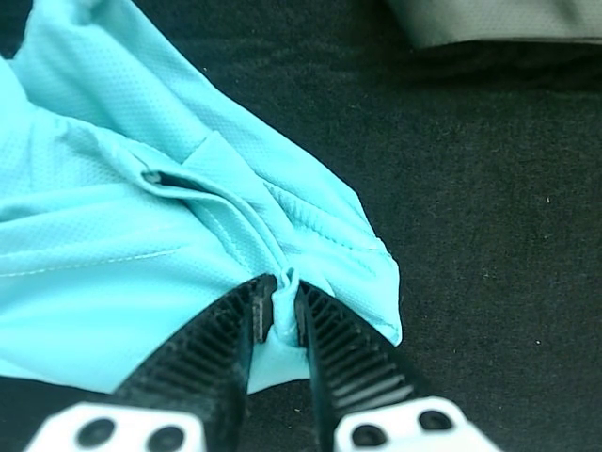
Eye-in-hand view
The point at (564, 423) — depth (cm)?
19.8
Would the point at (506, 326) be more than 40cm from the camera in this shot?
No.
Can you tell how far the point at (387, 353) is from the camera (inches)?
3.7
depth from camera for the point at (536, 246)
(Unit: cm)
17.4
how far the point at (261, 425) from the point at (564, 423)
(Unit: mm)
141
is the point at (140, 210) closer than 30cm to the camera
Yes.
